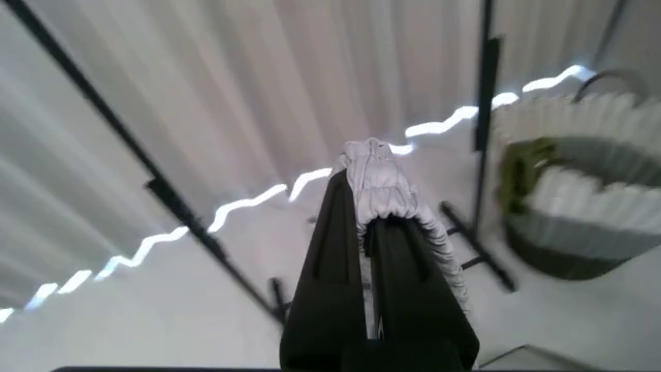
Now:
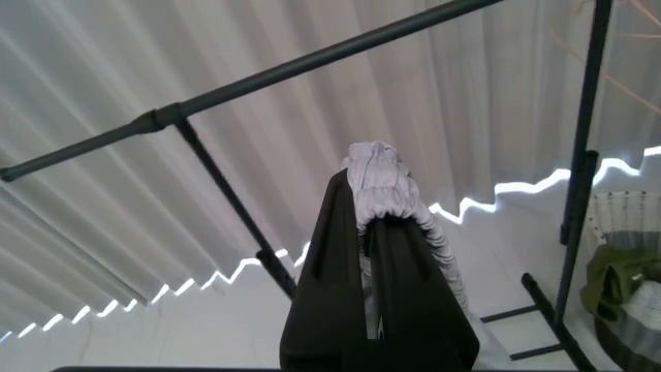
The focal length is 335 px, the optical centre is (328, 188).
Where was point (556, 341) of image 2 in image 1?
[475, 255]
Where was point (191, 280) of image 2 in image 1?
[85, 272]
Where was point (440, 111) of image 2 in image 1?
[348, 44]
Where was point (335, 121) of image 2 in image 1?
[237, 58]
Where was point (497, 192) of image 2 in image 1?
[409, 135]
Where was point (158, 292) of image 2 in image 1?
[35, 294]
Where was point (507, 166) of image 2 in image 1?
[416, 109]
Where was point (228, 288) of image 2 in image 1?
[134, 273]
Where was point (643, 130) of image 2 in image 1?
[524, 65]
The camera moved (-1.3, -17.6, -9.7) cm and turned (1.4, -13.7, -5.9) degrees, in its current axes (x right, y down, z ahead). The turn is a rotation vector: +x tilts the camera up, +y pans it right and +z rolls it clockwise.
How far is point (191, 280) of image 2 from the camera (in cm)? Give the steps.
Same point in image 1: (85, 272)
Lens distortion: small
Corrected for the turn = (85, 272) rotated by (-1.4, 13.7, 5.9) degrees = (183, 251)
Parallax in y = 251 - 280 = -29 px
Pixels from centre = 251 - 188 = 63 px
Depth = (focal length * move down - pixels from centre * move ahead) / parallax = (335 * (-17.6) - 63 * (-9.7)) / (-29) = (-5896 - (-611.1)) / (-29) = -5284.9 / (-29) = 182.2 cm
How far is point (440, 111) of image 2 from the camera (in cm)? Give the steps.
Same point in image 1: (348, 44)
Lens distortion: small
Corrected for the turn = (348, 44) rotated by (-1.4, 13.7, 5.9) degrees = (446, 54)
Parallax in y = 54 - 111 = -57 px
Pixels from centre = 54 - 188 = -134 px
Depth = (focal length * move down - pixels from centre * move ahead) / parallax = (335 * (-17.6) - (-134) * (-9.7)) / (-57) = (-5896 - 1299.8) / (-57) = -7195.8 / (-57) = 126.2 cm
